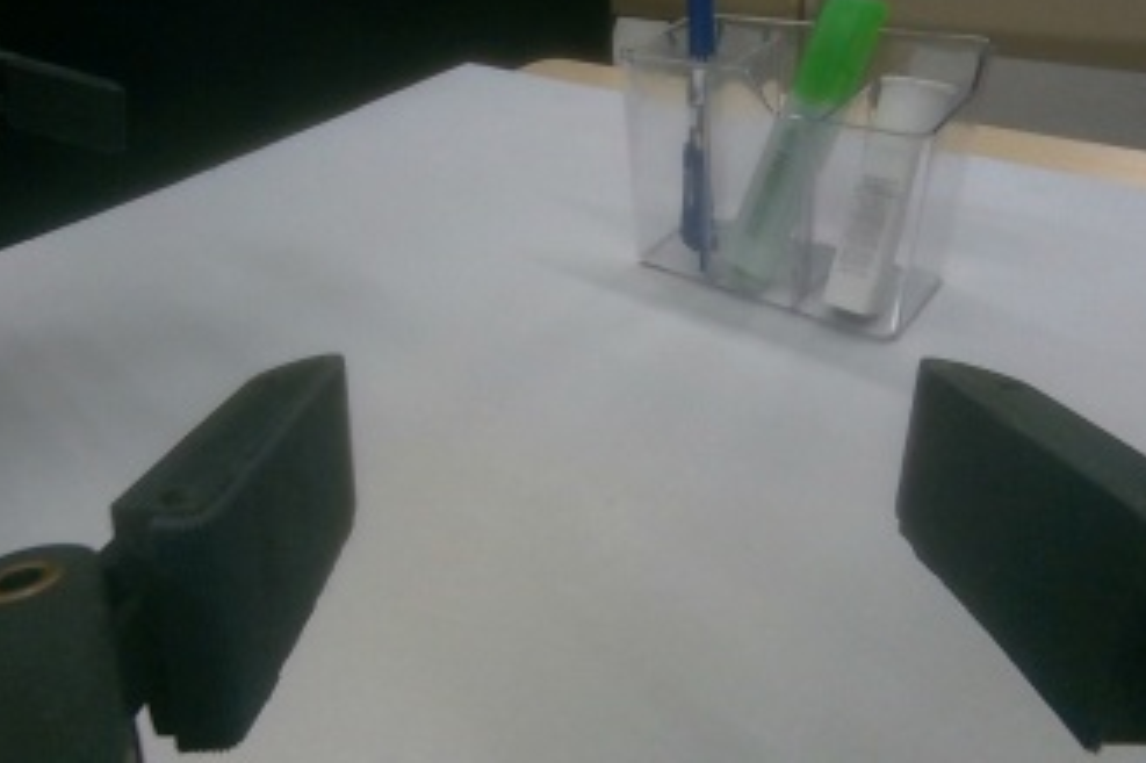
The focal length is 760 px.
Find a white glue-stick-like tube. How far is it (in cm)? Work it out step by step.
Pixel: (914, 106)
Edge pixels: (857, 310), (919, 82)
Size in the image = sqrt((919 - 857)^2 + (310 - 82)^2) = 236 px
Physical size ≈ 8.8 cm
Distance from the camera = focal length * physical size / size in the image = 760 * 8.8 / 236 = 28.3 cm
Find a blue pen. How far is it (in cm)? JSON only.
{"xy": [698, 221], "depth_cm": 33.1}
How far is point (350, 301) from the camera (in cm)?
37.3
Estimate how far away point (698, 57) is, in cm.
33.4
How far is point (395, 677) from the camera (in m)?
0.210
